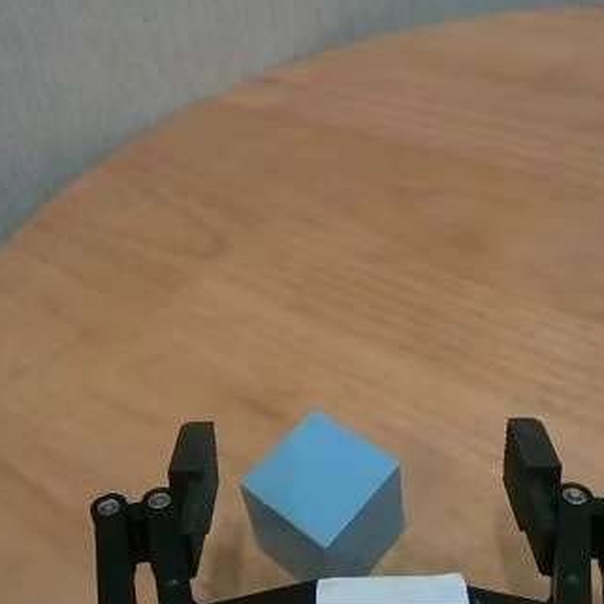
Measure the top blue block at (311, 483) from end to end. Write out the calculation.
Physical size ~ 2.8 cm
Endpoints: (283, 516), (353, 435)
Size in pixels = sqrt((353 - 283)**2 + (516 - 435)**2) = 107 px
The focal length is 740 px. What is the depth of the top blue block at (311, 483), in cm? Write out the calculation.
Depth = focal length * physical size / size in pixels = 740 * 2.8 / 107 = 19.4 cm
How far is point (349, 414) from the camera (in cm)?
24.0
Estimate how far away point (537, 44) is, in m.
0.44
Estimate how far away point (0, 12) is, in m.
0.34
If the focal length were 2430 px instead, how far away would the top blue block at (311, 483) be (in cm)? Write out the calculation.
Depth = focal length * physical size / size in pixels = 2430 * 2.8 / 107 = 63.6 cm
